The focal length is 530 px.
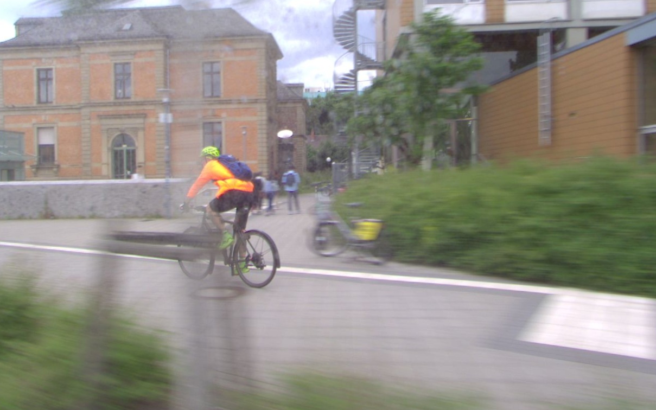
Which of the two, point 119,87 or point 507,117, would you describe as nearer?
point 507,117

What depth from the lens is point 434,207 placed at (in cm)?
883

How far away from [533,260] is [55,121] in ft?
124

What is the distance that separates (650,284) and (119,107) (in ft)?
117

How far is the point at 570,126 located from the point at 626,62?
315 centimetres

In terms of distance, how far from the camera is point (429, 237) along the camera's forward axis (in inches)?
312

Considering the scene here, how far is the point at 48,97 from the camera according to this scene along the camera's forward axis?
37027 millimetres

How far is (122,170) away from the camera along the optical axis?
3871cm

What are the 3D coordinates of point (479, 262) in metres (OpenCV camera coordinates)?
(2.00, 0.73, 7.32)

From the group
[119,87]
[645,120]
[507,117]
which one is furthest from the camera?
[119,87]

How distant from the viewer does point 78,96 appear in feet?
121

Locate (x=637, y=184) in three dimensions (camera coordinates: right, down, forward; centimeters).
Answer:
(368, -25, 667)

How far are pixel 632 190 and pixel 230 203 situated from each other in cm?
490

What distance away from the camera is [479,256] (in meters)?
7.40

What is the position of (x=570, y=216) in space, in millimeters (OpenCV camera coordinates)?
(3013, 134, 6923)

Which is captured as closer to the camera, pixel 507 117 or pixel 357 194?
pixel 357 194

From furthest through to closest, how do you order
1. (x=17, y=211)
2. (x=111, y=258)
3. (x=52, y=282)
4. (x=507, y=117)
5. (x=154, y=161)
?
(x=154, y=161), (x=507, y=117), (x=17, y=211), (x=111, y=258), (x=52, y=282)

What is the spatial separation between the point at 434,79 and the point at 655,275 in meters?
7.55

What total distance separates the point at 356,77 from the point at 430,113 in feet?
69.3

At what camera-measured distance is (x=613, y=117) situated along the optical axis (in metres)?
15.5

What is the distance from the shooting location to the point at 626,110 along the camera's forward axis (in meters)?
14.9

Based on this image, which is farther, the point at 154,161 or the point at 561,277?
the point at 154,161

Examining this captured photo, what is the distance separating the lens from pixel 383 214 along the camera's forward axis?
9.18 metres
